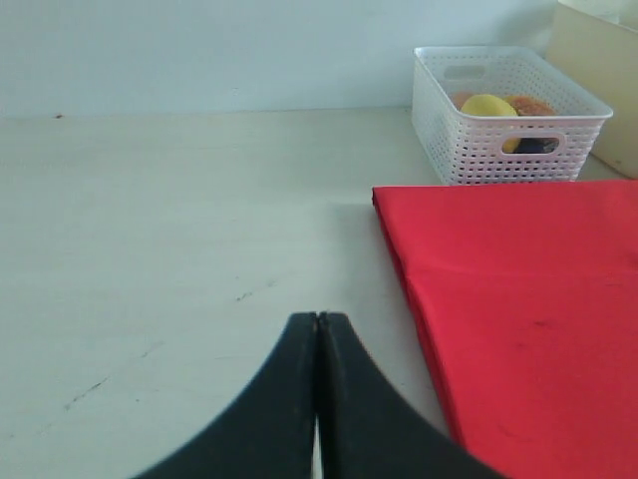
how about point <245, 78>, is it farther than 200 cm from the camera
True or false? false
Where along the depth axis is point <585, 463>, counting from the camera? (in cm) 26.2 cm
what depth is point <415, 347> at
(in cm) 34.2 cm
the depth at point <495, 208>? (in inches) 17.4 in
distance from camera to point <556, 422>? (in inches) 11.0 in
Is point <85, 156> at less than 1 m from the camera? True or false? true
